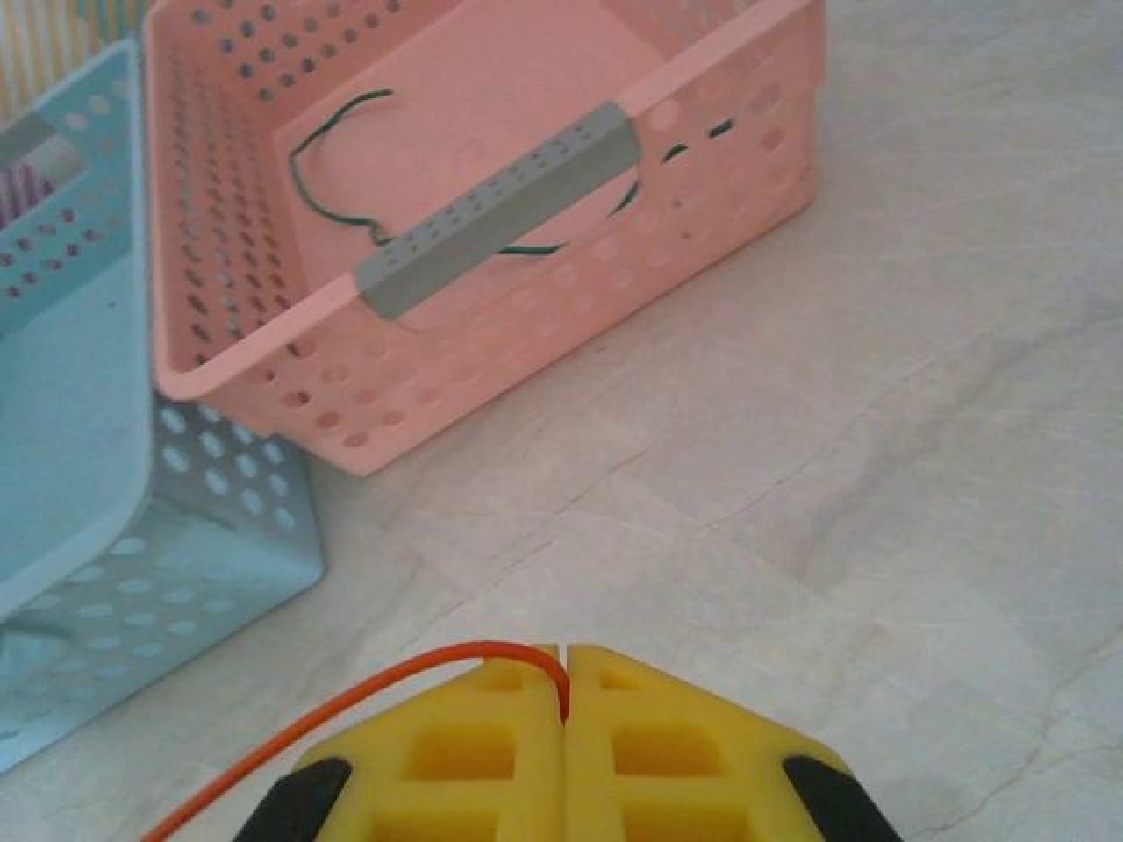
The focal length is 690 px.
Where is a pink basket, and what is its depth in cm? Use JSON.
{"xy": [529, 114], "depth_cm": 31.5}
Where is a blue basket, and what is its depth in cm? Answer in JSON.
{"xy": [158, 527], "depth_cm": 17.7}
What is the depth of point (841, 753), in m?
0.158
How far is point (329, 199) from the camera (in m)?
0.348
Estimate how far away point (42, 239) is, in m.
0.374
